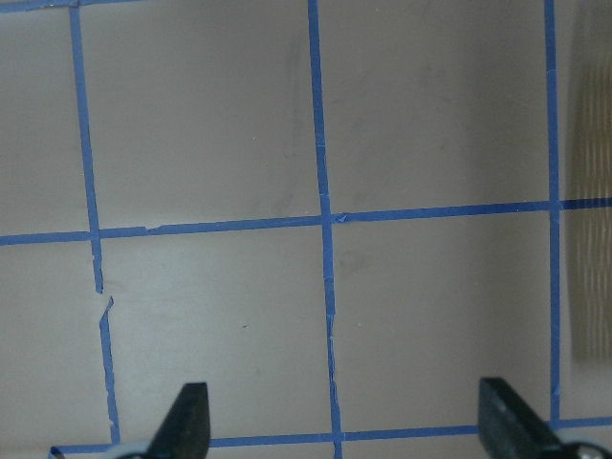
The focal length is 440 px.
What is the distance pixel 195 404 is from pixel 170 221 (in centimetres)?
35.7

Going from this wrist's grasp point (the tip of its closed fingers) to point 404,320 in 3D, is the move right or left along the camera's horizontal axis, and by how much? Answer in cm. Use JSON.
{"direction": "right", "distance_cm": 9.1}

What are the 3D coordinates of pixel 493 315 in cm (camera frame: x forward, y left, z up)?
(47.1, -19.8, -8.9)

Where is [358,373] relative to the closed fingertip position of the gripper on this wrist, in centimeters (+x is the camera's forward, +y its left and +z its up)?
(31.9, -4.3, -9.6)

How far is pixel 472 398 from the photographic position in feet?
1.578

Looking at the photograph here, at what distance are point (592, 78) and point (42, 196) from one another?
0.576 m

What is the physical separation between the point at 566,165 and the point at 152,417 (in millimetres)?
514

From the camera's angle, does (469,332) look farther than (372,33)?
Yes

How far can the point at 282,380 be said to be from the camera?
18.97 inches

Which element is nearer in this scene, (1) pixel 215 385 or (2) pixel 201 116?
(2) pixel 201 116

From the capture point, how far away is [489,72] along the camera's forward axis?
44.4 cm

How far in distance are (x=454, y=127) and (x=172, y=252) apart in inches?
12.56

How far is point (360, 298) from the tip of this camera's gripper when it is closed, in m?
0.314

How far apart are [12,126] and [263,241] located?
28.5cm

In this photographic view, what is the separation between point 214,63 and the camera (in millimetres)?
447

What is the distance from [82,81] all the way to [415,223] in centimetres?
37.1

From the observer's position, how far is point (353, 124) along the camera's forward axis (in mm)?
452

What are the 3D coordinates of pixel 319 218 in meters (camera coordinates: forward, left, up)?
(0.462, -0.013, 0.013)

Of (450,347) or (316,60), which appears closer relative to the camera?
(316,60)

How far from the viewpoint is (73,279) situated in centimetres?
47.3

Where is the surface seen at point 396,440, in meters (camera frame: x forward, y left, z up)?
(0.488, -0.098, -0.231)

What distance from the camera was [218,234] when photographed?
46.6 centimetres

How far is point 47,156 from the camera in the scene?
46.0cm

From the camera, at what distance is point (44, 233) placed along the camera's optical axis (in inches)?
18.44

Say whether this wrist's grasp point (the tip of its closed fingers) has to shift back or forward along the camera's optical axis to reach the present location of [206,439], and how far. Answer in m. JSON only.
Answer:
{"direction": "back", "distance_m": 0.019}
